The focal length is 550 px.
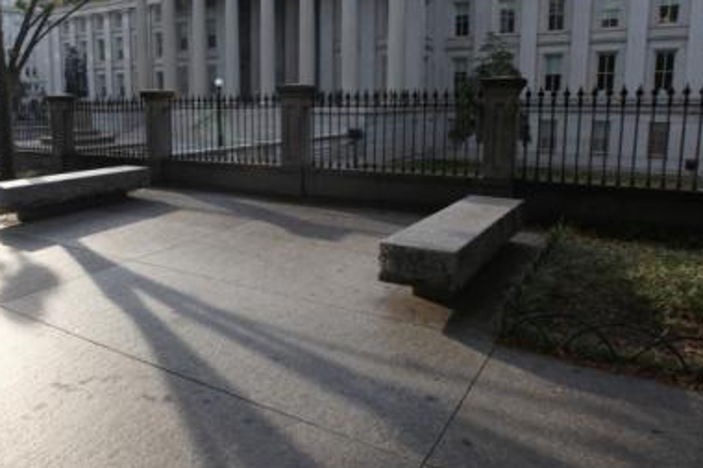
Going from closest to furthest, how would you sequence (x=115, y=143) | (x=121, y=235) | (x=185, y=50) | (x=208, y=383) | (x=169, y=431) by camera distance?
(x=169, y=431)
(x=208, y=383)
(x=121, y=235)
(x=115, y=143)
(x=185, y=50)

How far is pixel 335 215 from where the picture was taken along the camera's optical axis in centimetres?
912

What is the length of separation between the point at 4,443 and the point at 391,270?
3.30m

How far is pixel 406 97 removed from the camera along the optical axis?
9.75 metres

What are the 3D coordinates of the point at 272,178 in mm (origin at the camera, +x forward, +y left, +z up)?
(10624, 1577, 1112)

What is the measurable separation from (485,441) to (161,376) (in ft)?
6.87

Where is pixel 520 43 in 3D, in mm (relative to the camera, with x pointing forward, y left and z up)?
(38765, -11528, 13348)

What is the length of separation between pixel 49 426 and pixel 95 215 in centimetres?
630

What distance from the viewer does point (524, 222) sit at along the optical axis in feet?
28.9

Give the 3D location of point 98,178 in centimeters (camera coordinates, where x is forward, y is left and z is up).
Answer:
(898, 439, 96)

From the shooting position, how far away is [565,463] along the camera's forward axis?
10.4 ft

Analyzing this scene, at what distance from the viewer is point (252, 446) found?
10.2ft

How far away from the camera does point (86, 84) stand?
202 feet

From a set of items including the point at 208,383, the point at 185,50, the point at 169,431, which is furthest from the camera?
the point at 185,50

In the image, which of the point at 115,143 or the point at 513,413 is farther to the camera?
the point at 115,143

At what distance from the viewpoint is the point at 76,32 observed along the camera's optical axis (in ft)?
203

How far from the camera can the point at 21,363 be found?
382 centimetres

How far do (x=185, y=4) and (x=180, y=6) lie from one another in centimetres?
58

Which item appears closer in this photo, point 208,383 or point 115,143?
point 208,383

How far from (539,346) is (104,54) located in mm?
68296

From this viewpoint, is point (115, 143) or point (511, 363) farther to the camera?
point (115, 143)

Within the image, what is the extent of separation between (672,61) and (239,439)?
40680mm

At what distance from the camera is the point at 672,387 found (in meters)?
4.11
